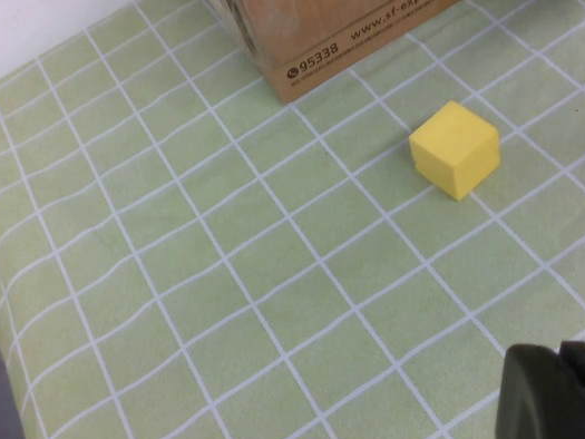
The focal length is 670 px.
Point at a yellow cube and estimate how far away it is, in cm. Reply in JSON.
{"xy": [455, 149], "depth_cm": 38.1}
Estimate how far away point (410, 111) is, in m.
0.449
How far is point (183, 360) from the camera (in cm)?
39.7
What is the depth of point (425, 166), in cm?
40.5
